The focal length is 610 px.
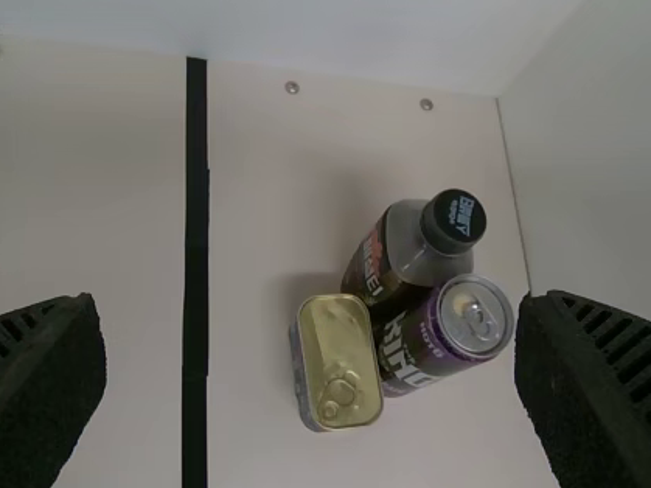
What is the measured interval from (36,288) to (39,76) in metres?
0.186

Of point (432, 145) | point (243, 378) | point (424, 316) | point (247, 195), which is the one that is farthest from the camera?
point (432, 145)

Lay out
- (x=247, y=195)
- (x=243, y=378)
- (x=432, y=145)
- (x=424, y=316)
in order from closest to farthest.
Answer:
(x=424, y=316) < (x=243, y=378) < (x=247, y=195) < (x=432, y=145)

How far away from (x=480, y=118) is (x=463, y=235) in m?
0.298

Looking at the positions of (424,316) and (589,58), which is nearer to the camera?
(424,316)

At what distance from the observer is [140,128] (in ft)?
1.744

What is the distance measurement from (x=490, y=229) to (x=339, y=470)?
272 millimetres

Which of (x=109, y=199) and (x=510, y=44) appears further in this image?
(x=510, y=44)

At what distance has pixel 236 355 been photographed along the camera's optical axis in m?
0.479

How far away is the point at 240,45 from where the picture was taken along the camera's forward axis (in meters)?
0.562

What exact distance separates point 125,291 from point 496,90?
0.423m

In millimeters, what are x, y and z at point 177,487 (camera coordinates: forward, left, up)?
(431, 105, -173)

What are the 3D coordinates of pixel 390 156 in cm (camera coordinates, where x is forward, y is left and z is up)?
(59.0, -6.3, 8.4)

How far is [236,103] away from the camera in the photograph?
0.566 m

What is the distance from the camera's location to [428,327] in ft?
1.239

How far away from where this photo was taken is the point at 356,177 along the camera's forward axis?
57.0 centimetres

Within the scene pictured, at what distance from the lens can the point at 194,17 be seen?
52.7 cm

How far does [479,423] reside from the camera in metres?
0.510

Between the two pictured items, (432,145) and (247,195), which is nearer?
(247,195)

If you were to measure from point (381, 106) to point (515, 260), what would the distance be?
0.656 feet

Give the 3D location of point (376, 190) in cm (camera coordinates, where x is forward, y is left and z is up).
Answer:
(57.1, -4.8, 4.9)

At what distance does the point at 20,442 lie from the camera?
0.078 m
